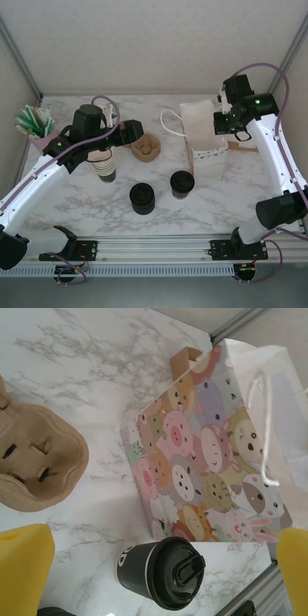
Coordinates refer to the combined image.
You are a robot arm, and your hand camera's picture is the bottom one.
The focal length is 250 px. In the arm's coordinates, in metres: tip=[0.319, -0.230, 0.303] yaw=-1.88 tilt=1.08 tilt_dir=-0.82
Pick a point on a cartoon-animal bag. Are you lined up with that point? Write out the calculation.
Cartoon-animal bag: at (206, 466)
Spot straight below the gripper: (3, 548)
Gap right in the picture ≈ 0.152 m
Gap up in the picture ≈ 0.093 m
Picture right, in the arm's axes = (cos(yaw), sin(yaw)) = (cos(-1.88), sin(-1.88)) = (-0.304, -0.953)
Picture up, in the arm's axes = (-sin(yaw), cos(yaw)) = (0.953, -0.304)
Move = gap right × picture right + gap up × picture up = 0.152 × (-0.304, -0.953) + 0.093 × (0.953, -0.304) = (0.042, -0.173) m
Target = tip + move = (0.319, -0.230) + (0.042, -0.173) = (0.361, -0.403) m
Length of the move = √(0.042² + (-0.173)²) = 0.178 m
Lined up (within 0.02 m)? 0.178 ≥ 0.02, so no
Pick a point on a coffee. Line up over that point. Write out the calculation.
Coffee: at (160, 572)
Spot straight below the gripper: (3, 548)
Gap right in the picture ≈ 0.150 m
Gap up in the picture ≈ -0.023 m
Picture right, in the arm's axes = (cos(yaw), sin(yaw)) = (cos(-1.88), sin(-1.88)) = (-0.304, -0.953)
Picture up, in the arm's axes = (-sin(yaw), cos(yaw)) = (0.953, -0.304)
Move = gap right × picture right + gap up × picture up = 0.150 × (-0.304, -0.953) + (-0.023) × (0.953, -0.304) = (-0.068, -0.136) m
Target = tip + move = (0.319, -0.230) + (-0.068, -0.136) = (0.251, -0.366) m
Length of the move = √((-0.068)² + (-0.136)²) = 0.152 m
Lined up already (within 0.02 m)? 0.152 ≥ 0.02, so no
